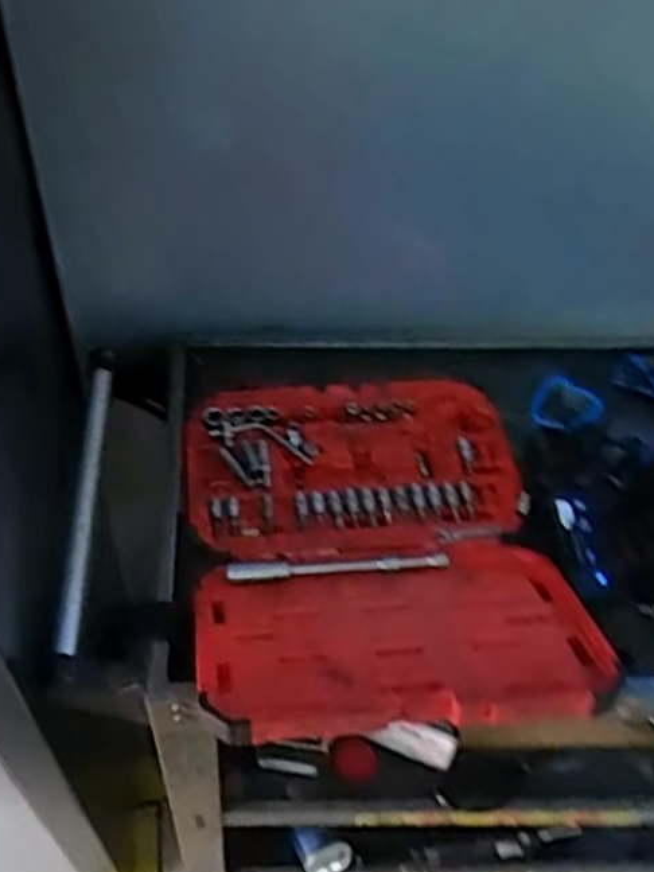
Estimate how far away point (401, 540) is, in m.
0.67
